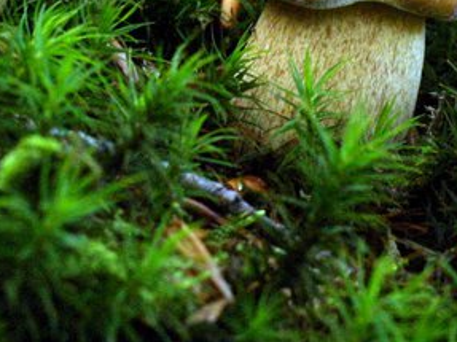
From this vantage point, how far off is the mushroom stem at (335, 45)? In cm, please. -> I'd say 31.4cm.
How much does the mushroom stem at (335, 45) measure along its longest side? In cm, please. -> It measures roughly 5.6cm.
